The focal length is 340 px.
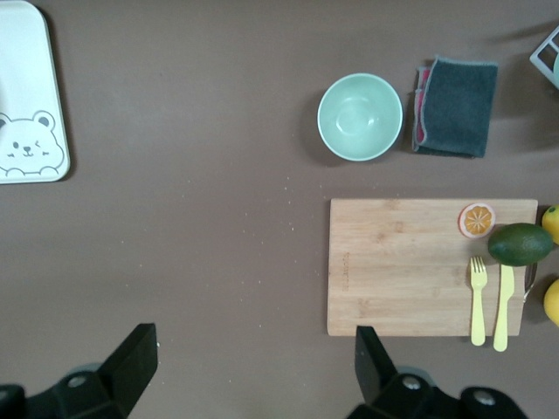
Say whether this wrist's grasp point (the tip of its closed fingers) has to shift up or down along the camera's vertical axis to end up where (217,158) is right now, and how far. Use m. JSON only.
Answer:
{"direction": "up", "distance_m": 0.145}

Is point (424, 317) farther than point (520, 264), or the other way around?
point (424, 317)

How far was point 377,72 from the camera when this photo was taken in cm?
51.8

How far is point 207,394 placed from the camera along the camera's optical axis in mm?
625

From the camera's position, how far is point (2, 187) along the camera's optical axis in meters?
0.563

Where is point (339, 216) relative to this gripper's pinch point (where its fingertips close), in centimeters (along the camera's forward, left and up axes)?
(38.3, -10.4, 5.2)

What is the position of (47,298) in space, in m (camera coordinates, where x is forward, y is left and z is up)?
(0.598, 0.418, -0.157)

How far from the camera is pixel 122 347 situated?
12.6cm

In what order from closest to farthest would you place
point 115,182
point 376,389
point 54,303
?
point 376,389 < point 115,182 < point 54,303

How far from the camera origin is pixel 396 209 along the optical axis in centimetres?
54.1

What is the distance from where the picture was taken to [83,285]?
591 mm

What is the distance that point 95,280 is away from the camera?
590mm

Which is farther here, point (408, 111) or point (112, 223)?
point (112, 223)

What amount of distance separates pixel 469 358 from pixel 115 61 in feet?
2.558

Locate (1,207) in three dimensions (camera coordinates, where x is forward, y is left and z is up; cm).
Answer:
(56.9, 47.7, 0.6)

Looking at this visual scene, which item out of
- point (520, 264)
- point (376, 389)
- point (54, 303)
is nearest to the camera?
point (376, 389)

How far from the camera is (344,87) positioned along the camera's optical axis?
48.7 cm

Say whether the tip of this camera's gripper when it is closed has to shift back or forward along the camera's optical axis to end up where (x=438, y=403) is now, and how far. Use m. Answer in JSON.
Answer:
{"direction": "back", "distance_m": 0.064}

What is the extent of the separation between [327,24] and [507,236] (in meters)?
0.420

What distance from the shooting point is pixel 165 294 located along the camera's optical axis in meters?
0.591

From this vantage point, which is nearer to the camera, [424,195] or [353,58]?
[353,58]

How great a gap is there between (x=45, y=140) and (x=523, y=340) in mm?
880

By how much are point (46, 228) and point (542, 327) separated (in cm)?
87.8

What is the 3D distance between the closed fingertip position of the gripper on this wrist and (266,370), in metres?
0.506

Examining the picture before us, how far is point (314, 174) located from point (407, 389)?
46.1 centimetres

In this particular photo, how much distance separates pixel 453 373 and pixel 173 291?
52.3 centimetres

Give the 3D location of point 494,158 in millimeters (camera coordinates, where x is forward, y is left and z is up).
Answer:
(537, -341, 84)
